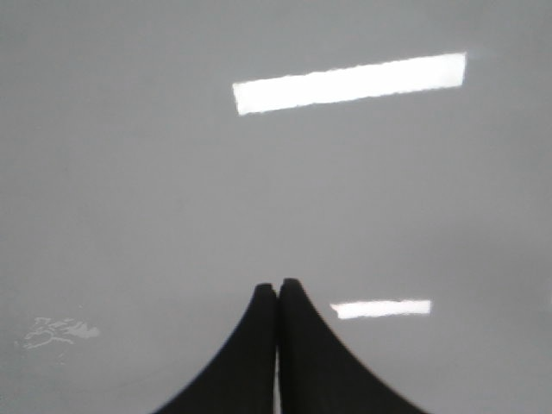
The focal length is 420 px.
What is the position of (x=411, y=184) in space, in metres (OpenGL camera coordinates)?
(0.117, 0.012, -0.374)

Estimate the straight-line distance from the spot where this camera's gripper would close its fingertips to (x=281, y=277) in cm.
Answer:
25.5

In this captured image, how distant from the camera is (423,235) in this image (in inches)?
14.37

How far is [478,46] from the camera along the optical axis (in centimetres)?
39.0

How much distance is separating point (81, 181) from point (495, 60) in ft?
1.313

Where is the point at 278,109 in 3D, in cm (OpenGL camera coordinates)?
(-0.1, 8.4, -40.0)

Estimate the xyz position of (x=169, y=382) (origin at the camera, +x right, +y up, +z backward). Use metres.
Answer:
(-0.093, -0.155, -0.358)

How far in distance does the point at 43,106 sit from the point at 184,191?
0.560 ft

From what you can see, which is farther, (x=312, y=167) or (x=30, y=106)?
(x=30, y=106)

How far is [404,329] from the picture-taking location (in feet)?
1.155

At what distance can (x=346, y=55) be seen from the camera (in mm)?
402

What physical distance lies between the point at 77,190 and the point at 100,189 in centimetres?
2.3

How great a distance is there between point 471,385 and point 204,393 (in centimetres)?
33.9

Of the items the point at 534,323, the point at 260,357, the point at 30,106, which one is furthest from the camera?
the point at 30,106

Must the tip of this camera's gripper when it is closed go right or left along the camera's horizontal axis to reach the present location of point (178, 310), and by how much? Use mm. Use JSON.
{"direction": "left", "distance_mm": 89}

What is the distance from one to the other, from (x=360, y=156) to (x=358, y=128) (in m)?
0.026

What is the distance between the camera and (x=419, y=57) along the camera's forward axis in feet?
1.293

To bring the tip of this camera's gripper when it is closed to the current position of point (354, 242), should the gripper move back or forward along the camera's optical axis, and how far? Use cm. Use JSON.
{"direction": "forward", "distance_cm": 25.2}

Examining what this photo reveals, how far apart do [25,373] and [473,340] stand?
0.382 meters

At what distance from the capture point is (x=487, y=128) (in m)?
0.376

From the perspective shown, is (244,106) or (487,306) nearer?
(487,306)

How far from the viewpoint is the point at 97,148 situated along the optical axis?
41.1 cm

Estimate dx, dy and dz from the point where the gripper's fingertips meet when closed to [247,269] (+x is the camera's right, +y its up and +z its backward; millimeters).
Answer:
(-29, -32, -256)

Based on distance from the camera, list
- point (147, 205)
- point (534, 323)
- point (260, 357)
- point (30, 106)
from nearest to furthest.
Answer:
point (260, 357), point (534, 323), point (147, 205), point (30, 106)

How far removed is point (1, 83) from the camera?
17.09 inches

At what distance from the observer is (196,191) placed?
1.290 ft

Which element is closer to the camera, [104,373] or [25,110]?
[104,373]
